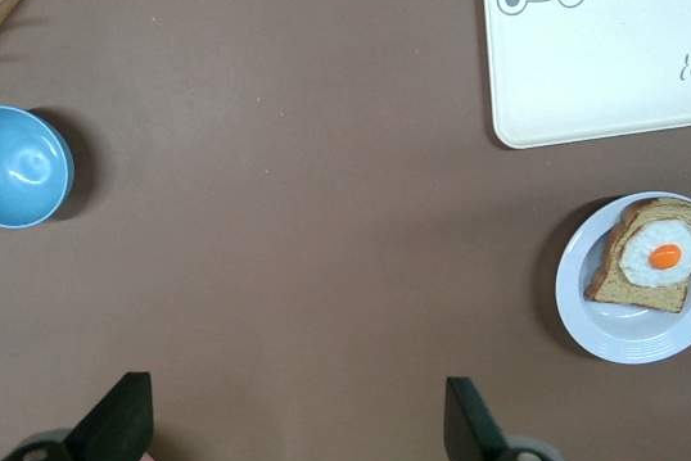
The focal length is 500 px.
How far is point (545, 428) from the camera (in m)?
0.676
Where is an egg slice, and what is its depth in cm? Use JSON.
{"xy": [659, 256], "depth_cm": 58.0}
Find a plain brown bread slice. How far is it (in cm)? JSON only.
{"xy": [608, 287], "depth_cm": 58.9}
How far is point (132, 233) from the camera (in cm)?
61.4
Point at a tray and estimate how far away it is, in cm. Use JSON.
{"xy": [612, 12], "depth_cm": 57.8}
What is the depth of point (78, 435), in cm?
11.6
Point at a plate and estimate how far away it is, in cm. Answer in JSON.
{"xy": [623, 333], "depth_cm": 62.9}
